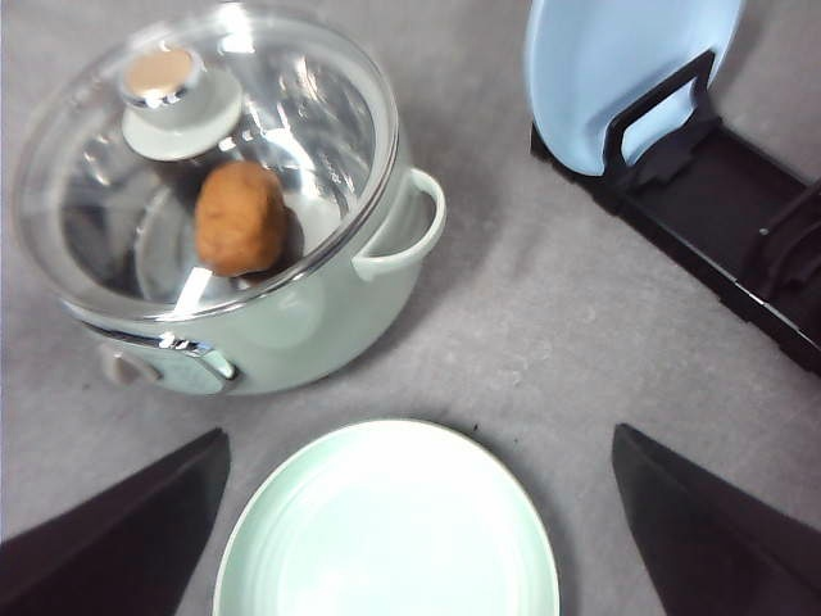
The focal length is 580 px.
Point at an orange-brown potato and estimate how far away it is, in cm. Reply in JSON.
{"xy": [240, 221], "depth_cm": 37.7}
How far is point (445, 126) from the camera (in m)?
0.522
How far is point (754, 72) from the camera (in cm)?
50.5
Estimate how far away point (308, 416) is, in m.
0.412
